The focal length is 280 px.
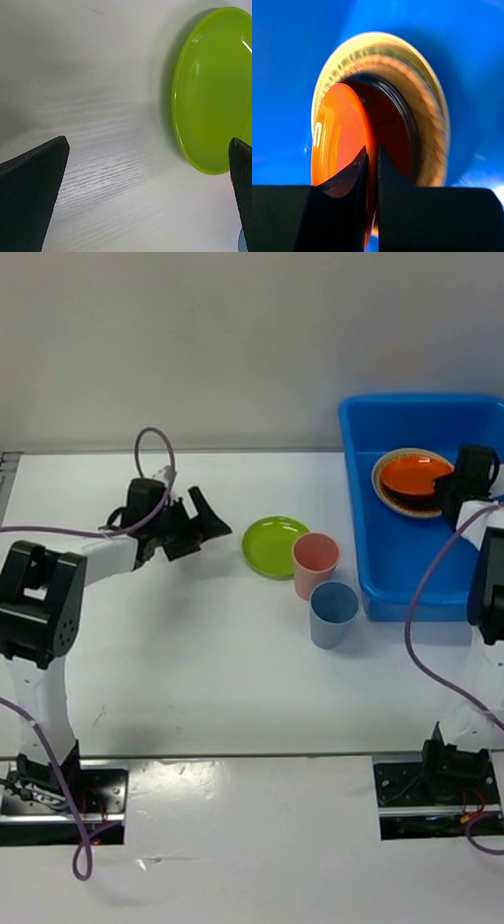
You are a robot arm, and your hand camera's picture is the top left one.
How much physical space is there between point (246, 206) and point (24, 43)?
13.5 cm

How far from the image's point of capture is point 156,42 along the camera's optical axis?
20.4 cm

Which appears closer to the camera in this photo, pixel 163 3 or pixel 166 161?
pixel 163 3

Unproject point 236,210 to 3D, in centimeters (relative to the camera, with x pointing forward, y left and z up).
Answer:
(32.1, -13.0, -9.9)

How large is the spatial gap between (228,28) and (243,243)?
255 mm

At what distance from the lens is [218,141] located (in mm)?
262

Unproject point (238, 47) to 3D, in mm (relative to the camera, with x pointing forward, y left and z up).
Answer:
(254, -107, 75)

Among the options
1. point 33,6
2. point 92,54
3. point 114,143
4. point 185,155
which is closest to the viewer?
point 33,6

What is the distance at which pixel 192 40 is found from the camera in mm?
213

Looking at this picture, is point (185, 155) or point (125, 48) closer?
point (125, 48)

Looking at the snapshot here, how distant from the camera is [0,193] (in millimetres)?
92

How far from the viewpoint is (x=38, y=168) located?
0.390 ft

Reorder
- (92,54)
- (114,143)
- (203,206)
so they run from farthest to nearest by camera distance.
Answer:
(203,206), (114,143), (92,54)

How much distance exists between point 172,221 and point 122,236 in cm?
5.5

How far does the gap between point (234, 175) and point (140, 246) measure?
132 millimetres

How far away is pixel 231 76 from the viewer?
0.256 m

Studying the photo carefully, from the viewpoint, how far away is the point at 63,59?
0.166 meters

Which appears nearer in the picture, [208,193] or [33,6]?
[33,6]

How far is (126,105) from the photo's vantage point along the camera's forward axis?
0.198 meters

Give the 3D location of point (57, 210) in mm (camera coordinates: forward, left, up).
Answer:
(182, 42, -53)

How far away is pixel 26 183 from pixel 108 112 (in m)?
0.091

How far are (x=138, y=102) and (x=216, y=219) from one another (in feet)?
0.566

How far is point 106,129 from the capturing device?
19.3 cm
